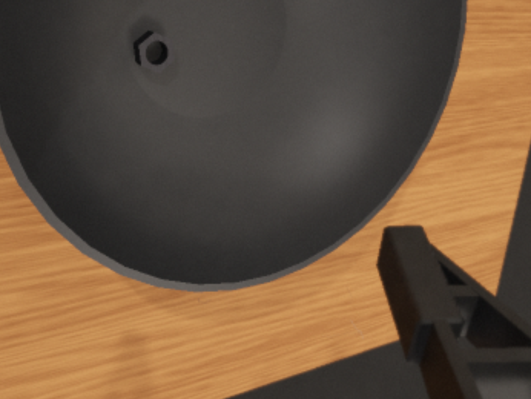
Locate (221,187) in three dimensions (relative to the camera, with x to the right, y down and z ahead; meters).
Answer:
(-0.018, -0.005, 0.228)

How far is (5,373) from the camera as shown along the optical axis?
22.6 centimetres

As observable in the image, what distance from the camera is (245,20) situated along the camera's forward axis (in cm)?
21.6

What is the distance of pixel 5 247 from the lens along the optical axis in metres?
0.206

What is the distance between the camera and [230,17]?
0.213 meters

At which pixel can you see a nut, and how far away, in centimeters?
(164, 51), 20.1 centimeters

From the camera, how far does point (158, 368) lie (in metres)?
0.266

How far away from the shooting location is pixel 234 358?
11.37 inches

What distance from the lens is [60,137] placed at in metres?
0.179

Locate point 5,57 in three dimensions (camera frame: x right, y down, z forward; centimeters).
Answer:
(-7.3, -4.0, 14.9)

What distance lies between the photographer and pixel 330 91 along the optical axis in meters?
0.240

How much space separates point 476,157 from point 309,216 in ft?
0.476

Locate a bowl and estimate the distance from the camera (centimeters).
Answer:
(256, 5), 21.7 centimeters
